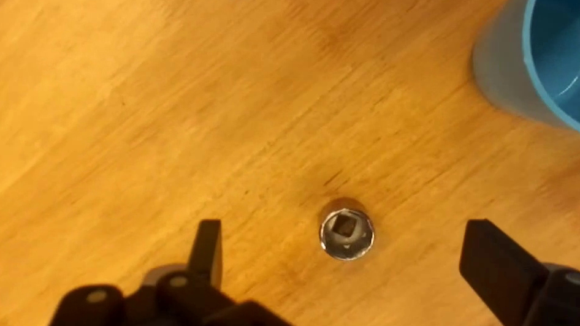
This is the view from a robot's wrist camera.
the point at (268, 241) / the point at (57, 154) distance (metres) = 0.13
the point at (317, 168) distance from viewpoint (metres) = 0.25
the point at (280, 279) depth (metres) = 0.26
distance from camera to the point at (268, 241) (metres) = 0.25
the point at (273, 185) z distance from camera (metres) = 0.25
